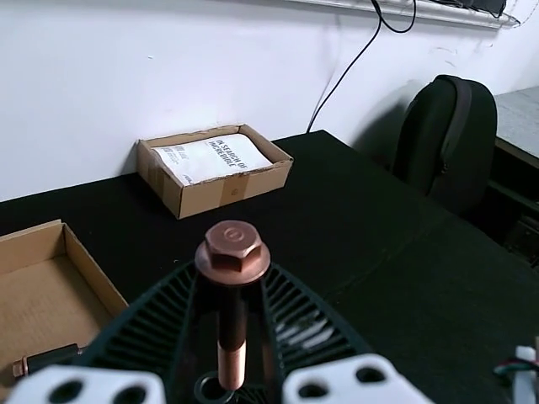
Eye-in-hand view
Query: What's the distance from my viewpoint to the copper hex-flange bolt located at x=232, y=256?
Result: Roughly 10.6cm.
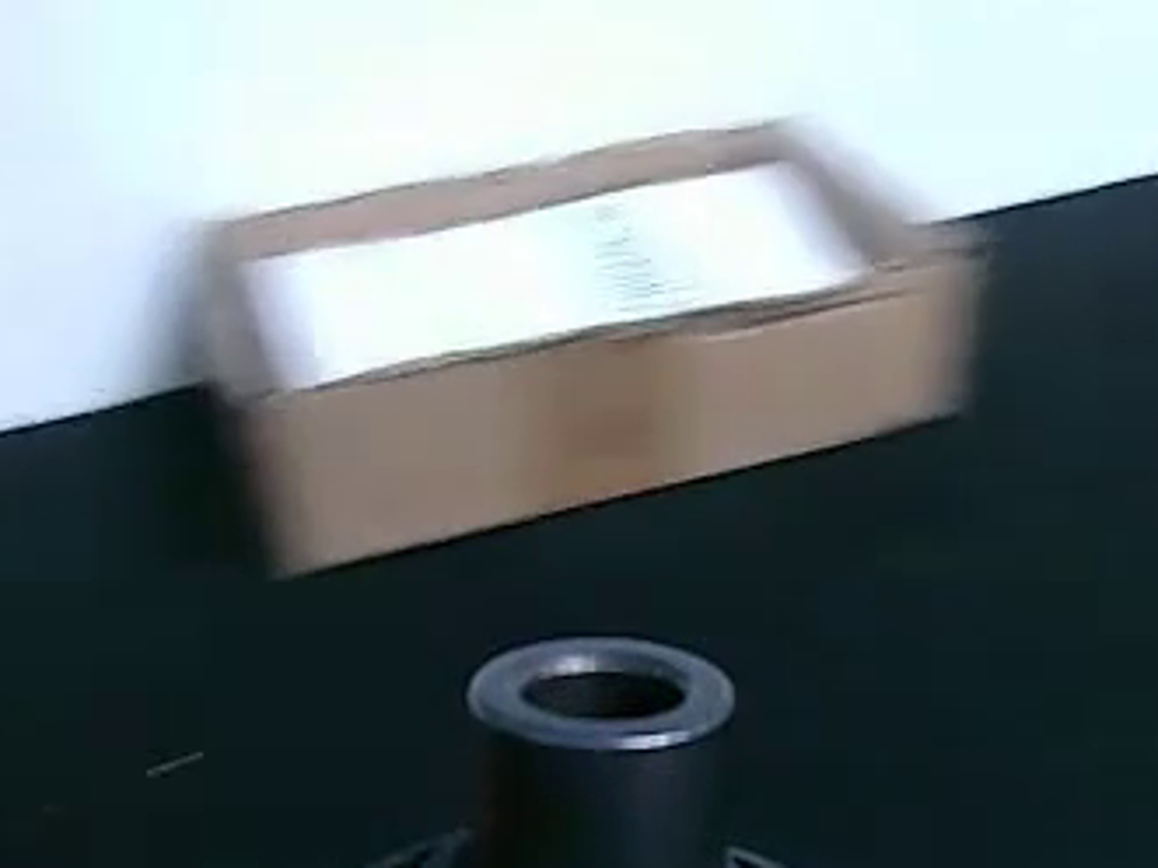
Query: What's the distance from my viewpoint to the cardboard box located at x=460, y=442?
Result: Roughly 38.6cm.
